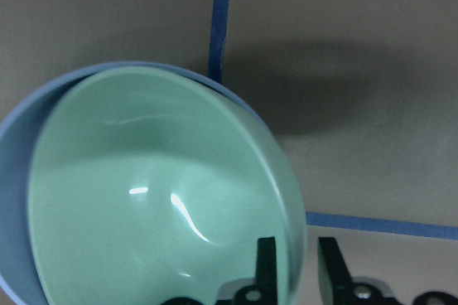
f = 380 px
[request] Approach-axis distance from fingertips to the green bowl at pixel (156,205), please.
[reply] 83 mm
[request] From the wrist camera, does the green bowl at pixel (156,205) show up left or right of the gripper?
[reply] Left
